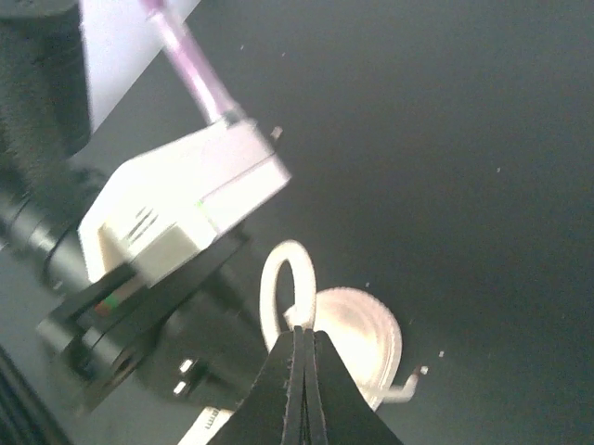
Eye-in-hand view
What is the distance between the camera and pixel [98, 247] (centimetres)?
Roughly 12.2 cm
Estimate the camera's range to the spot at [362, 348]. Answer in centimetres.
Roughly 25.2 cm
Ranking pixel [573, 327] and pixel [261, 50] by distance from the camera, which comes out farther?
Pixel [261, 50]
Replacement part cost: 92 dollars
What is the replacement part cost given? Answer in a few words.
92 dollars
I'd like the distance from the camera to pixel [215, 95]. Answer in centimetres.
Roughly 11.7 cm
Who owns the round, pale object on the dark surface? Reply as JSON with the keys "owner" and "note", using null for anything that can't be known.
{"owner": null, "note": "The photo can't show who owns it."}
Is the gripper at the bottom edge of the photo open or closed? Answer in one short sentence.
The gripper looks closed.
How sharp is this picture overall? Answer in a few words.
Rather soft and blurry
